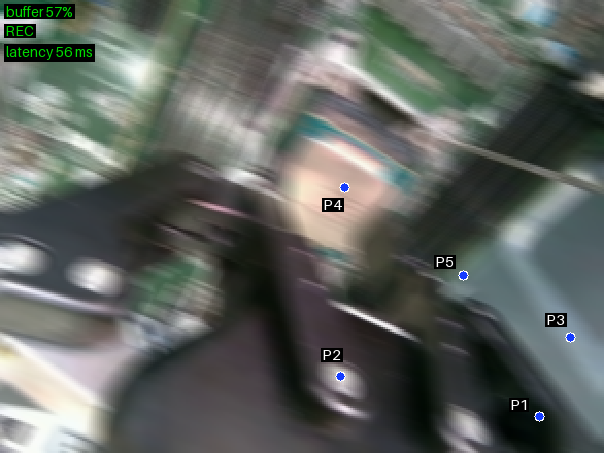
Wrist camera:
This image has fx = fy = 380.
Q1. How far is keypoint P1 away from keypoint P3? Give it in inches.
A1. 2.8 inches.

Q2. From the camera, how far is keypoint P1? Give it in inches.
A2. 3.3 inches.

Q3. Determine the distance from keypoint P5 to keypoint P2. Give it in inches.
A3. 6.3 inches.

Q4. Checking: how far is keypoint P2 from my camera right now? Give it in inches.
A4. 2.4 inches.

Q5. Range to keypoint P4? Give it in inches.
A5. 5.8 inches.

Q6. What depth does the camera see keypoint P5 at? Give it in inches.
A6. 7.8 inches.

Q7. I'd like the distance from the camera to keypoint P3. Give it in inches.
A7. 5.5 inches.

